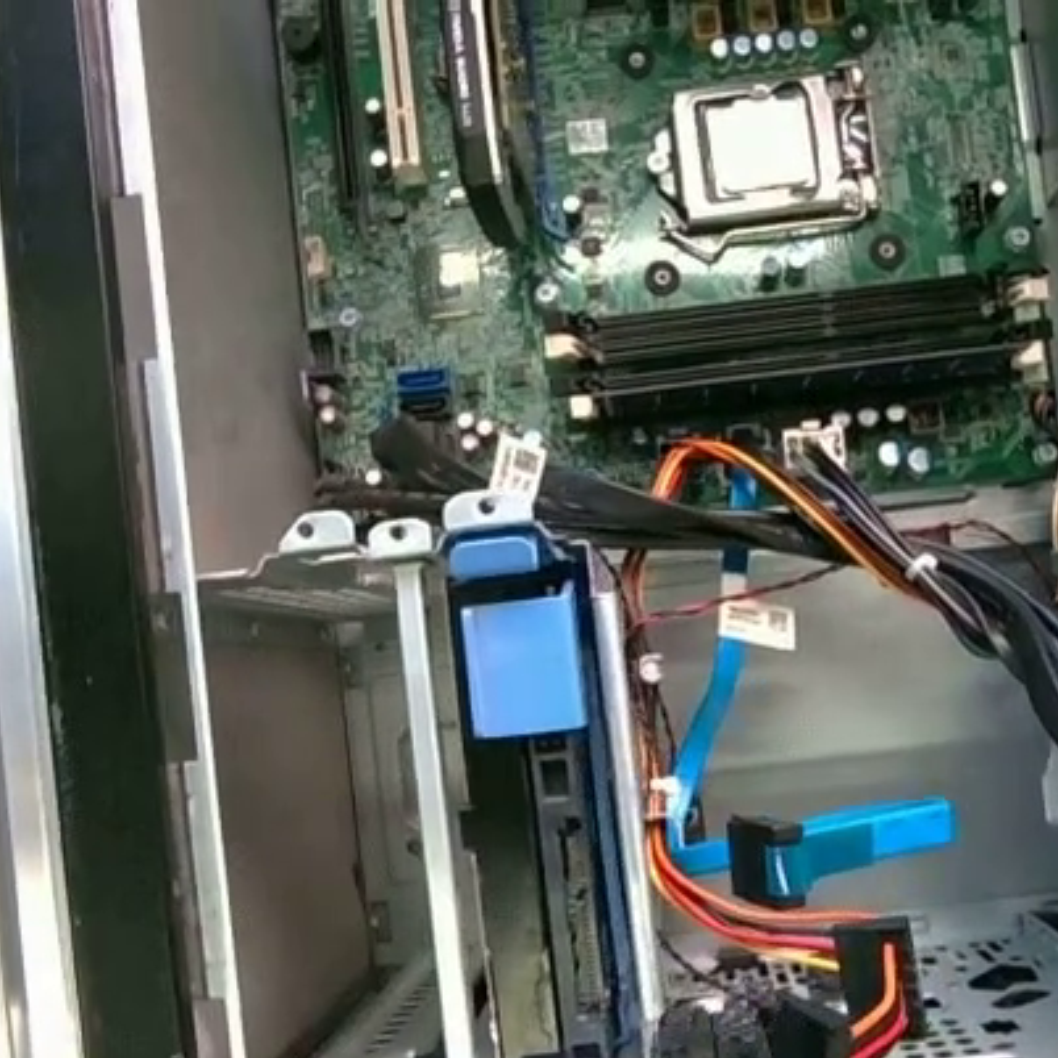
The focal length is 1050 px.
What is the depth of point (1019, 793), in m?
0.357
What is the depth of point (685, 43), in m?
0.348
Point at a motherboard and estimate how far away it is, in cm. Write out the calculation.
Position in the image: (617, 230)
Opposite edges: (298, 246), (1035, 246)
Apparent span = 1035 - 298 = 737 px
Real span ~ 24.4 cm
Distance = focal length * real span / apparent span = 1050 * 24.4 / 737 = 34.8 cm
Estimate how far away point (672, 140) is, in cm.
34.4
